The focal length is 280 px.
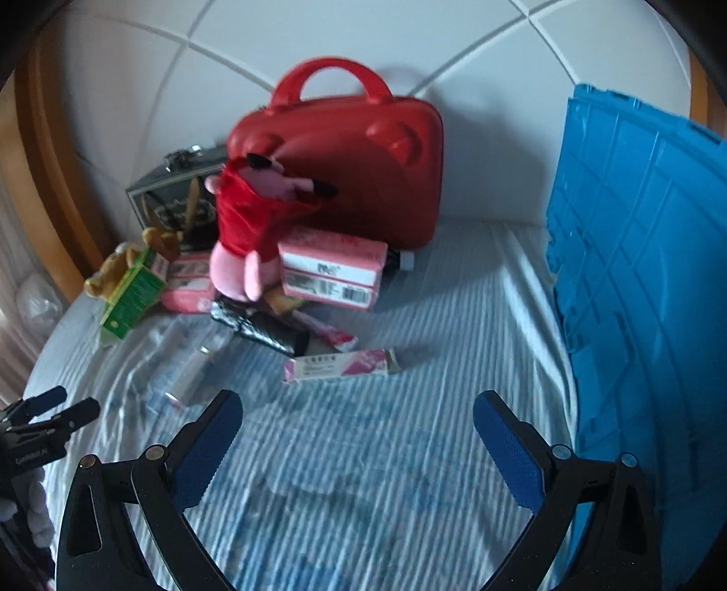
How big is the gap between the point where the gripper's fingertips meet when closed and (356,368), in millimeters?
158

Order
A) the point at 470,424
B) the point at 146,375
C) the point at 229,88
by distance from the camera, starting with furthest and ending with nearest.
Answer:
the point at 229,88, the point at 146,375, the point at 470,424

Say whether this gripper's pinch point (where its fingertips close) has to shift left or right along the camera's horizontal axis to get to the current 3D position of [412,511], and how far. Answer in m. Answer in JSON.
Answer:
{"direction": "right", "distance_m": 0.046}

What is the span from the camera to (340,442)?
0.247 meters

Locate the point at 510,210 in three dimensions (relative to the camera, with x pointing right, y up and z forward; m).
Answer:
(0.302, 0.197, 0.471)

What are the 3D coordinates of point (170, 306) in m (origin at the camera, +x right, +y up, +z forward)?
(-0.293, 0.005, 0.368)

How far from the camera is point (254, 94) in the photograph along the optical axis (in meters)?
0.357

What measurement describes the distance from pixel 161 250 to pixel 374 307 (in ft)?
1.159

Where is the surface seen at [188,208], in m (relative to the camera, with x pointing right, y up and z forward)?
(-0.295, 0.176, 0.399)

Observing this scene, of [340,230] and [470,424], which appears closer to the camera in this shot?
[470,424]

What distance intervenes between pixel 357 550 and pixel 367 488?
0.063 m

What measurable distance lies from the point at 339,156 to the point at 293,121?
0.075m

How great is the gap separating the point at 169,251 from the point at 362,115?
1.207 feet

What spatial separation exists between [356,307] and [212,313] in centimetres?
19.5

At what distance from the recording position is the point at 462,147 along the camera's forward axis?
40.3cm

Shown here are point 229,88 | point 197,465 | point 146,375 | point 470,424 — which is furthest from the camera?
point 229,88

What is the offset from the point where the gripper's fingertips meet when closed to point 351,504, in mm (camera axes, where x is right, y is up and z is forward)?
(-7, -136, 76)

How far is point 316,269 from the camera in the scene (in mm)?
301

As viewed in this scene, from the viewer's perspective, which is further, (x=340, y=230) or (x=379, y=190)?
(x=340, y=230)

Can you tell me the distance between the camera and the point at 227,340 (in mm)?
336

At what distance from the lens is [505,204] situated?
46.5cm

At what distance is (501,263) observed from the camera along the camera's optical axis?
0.398 m

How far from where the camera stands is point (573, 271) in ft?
0.732

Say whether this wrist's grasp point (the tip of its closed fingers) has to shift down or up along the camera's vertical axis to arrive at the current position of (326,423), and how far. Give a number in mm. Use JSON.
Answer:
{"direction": "down", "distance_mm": 76}

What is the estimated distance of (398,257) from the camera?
0.370 metres

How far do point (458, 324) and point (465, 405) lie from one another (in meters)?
0.107
